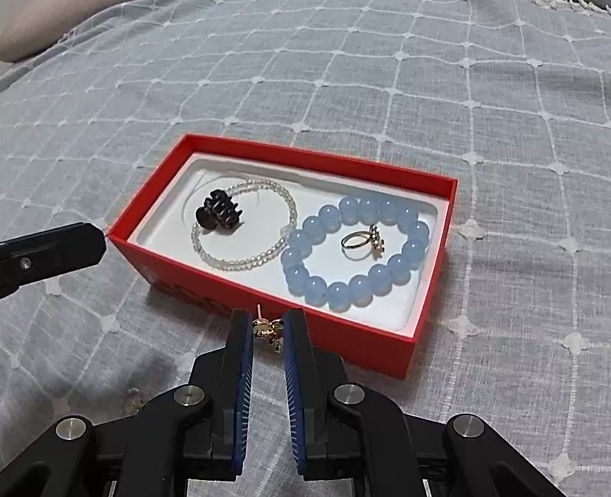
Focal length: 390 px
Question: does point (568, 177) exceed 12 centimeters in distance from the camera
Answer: yes

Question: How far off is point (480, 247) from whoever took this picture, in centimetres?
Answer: 22.5

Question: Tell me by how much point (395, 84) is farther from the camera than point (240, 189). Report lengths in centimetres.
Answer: 9.9

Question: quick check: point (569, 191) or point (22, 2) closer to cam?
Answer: point (569, 191)

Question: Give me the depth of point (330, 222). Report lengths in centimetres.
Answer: 20.4

